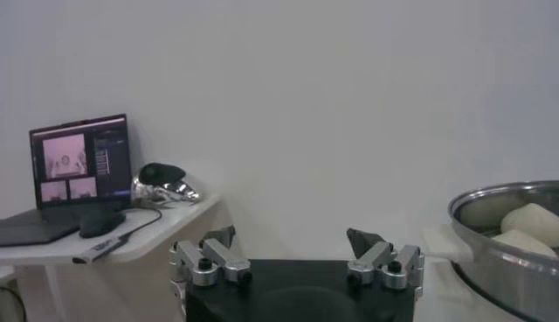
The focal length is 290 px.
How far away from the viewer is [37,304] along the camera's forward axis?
1.028m

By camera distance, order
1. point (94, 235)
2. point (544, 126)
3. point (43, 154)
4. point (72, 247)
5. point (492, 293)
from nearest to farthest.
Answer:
point (492, 293), point (72, 247), point (94, 235), point (544, 126), point (43, 154)

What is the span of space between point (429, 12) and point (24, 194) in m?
1.320

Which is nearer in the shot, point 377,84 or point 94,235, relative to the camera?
point 94,235

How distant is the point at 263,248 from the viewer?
0.796 meters

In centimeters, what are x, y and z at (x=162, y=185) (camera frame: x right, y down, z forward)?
(-30.2, 5.8, 72.9)

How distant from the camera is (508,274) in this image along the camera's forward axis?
293mm

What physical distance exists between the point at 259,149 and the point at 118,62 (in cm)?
48.7

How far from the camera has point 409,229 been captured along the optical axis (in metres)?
0.707

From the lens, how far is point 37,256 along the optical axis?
512 mm

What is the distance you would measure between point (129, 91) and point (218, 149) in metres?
0.317

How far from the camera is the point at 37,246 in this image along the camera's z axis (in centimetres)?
56.8

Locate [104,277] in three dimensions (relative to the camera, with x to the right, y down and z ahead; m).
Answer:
(-0.583, 0.380, 0.939)

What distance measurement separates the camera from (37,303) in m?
1.026

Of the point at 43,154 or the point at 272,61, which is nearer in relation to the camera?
the point at 272,61

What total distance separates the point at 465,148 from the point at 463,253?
0.401 meters

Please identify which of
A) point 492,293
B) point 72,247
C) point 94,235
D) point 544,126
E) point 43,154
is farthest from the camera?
point 43,154

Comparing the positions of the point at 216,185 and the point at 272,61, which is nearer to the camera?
the point at 272,61

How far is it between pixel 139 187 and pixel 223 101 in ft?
1.023

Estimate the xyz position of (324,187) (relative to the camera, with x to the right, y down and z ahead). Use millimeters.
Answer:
(112, 65, 737)

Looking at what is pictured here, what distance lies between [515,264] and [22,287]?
4.691 feet

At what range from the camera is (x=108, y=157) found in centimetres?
81.8

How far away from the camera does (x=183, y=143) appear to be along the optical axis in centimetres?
80.6
